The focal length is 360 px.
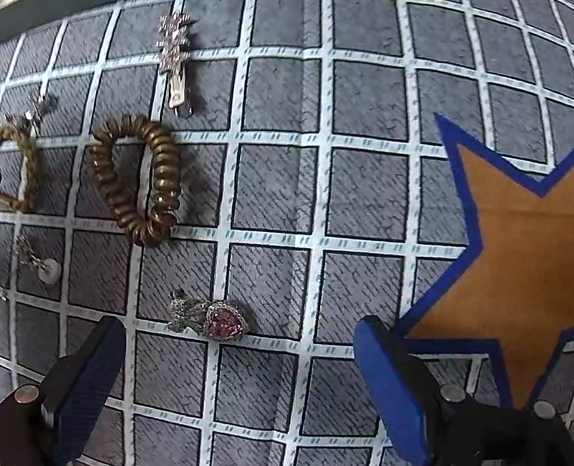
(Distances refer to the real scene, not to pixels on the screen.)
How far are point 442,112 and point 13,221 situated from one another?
224 millimetres

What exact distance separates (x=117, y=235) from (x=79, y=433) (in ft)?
0.32

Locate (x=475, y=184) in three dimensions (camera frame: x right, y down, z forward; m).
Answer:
(0.084, -0.021, 0.141)

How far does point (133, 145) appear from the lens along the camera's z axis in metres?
0.15

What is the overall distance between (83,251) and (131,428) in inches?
3.52

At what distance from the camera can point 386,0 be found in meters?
0.15

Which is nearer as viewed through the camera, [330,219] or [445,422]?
[445,422]

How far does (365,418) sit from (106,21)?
0.24 meters

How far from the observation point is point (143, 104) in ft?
0.50

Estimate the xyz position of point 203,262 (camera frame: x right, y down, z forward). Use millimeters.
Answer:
(-34, 12, 145)

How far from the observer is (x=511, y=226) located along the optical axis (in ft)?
0.46

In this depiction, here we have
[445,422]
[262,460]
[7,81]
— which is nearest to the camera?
[445,422]

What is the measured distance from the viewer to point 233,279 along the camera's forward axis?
144mm

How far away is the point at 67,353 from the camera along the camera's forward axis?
145 mm

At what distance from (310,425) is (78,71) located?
0.21 meters

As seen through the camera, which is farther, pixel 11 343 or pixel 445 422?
pixel 11 343

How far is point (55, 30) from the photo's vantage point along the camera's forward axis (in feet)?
0.52

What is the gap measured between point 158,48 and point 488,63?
0.549 feet

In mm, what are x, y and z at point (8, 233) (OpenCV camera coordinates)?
(-151, 1, 152)

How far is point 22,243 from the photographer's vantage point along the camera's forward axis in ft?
0.49

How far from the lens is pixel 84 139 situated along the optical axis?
0.499 ft

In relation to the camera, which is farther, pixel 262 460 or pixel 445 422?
pixel 262 460

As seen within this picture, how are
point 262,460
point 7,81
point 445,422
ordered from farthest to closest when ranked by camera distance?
point 7,81 > point 262,460 > point 445,422
